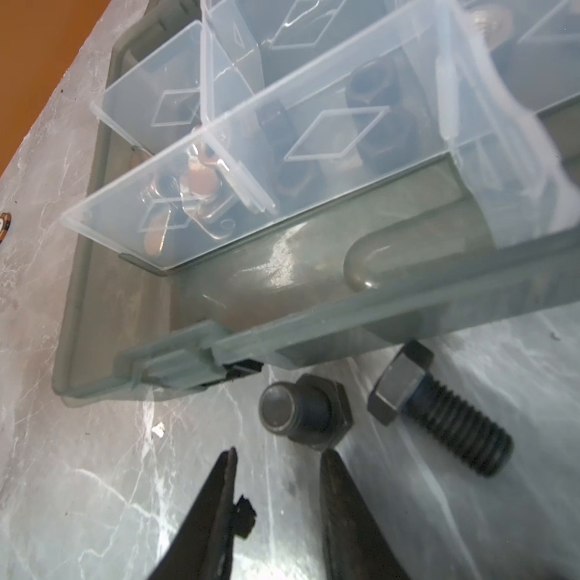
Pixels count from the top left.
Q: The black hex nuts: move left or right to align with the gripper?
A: left
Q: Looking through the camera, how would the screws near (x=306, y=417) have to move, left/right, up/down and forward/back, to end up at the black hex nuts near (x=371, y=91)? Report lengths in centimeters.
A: 2.1 right, 9.0 up, 1.0 forward
